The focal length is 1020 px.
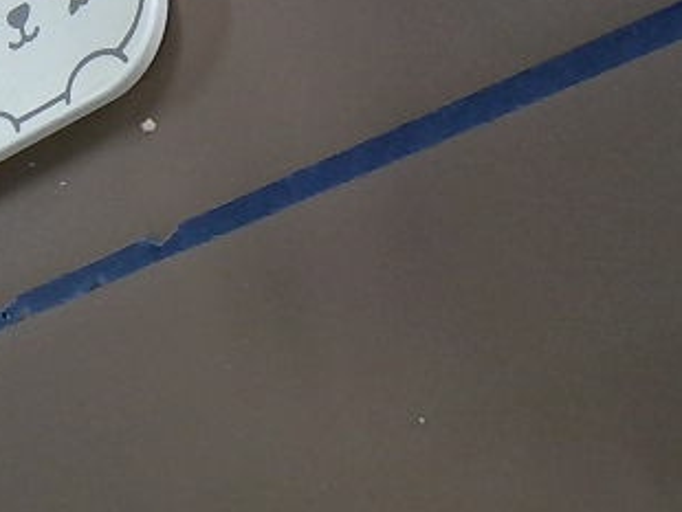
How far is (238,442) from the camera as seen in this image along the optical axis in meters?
0.336

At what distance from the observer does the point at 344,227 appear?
32.0 centimetres

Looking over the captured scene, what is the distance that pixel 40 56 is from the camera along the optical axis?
0.379 metres

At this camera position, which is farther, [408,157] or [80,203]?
[80,203]

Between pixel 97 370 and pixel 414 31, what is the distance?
164 millimetres

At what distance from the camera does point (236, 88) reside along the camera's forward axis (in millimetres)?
342

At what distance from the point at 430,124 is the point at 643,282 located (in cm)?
8.0

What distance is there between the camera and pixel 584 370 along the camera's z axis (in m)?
0.281

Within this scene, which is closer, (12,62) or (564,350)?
(564,350)

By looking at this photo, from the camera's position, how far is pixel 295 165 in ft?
1.082

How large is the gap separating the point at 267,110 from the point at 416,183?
0.060m

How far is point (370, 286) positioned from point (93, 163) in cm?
12.2

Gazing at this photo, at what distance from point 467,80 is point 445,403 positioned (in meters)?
0.096

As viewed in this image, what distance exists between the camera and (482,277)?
11.69 inches

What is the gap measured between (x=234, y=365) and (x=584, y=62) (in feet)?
0.486

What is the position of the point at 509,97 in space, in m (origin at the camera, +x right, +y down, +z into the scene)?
(0.049, -0.046, 0.295)

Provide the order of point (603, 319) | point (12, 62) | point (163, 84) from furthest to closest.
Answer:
point (12, 62) → point (163, 84) → point (603, 319)

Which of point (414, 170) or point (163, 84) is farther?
point (163, 84)

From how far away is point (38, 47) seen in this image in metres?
0.380

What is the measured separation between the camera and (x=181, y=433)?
34.7 centimetres

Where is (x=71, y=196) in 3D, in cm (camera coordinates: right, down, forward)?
(-9.8, -2.2, 37.5)

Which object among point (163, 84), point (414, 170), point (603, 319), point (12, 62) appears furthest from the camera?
point (12, 62)

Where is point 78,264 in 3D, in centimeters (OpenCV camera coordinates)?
(-9.5, 0.3, 37.3)
